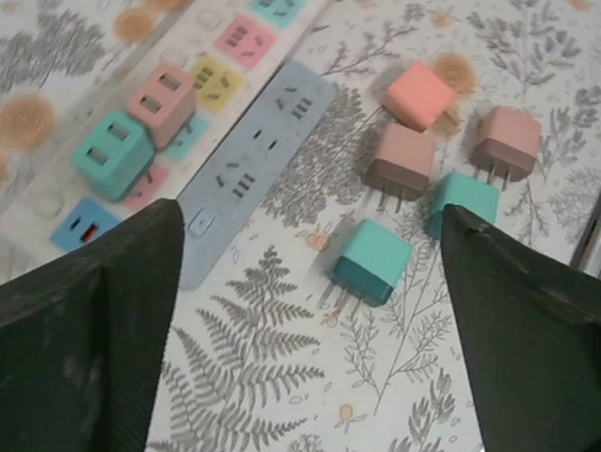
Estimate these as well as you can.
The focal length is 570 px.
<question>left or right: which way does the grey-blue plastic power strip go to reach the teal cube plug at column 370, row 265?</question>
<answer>right</answer>
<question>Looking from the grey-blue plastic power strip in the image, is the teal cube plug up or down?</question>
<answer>down</answer>
